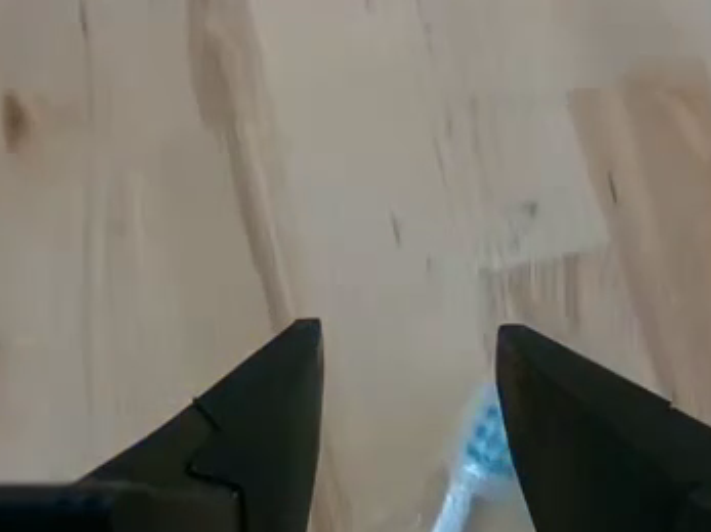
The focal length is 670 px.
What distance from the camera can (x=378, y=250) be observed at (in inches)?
7.64

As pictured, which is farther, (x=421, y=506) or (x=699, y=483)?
(x=421, y=506)

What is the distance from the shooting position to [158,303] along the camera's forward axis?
0.197 metres

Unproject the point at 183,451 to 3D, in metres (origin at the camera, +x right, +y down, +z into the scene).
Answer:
(-0.017, 0.018, 0.065)

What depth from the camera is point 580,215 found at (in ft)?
0.628

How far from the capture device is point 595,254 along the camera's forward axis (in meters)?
0.189

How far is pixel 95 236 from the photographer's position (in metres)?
0.202

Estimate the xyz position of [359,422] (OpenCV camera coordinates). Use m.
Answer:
(0.001, 0.043, 0.187)

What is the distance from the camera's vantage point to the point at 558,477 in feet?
0.276

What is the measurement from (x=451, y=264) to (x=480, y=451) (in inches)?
2.03

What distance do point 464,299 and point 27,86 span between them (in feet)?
0.510

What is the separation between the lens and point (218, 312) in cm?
19.5

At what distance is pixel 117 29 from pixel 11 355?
108 millimetres

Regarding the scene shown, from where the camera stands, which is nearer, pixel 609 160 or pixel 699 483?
pixel 699 483

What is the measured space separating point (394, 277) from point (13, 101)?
13.7 cm

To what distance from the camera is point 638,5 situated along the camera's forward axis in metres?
0.200

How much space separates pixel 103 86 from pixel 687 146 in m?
0.181

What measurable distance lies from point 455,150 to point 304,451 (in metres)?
0.130

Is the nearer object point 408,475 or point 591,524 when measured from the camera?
point 591,524

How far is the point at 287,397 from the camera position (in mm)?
79

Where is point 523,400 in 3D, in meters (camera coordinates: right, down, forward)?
(0.024, 0.019, 0.095)
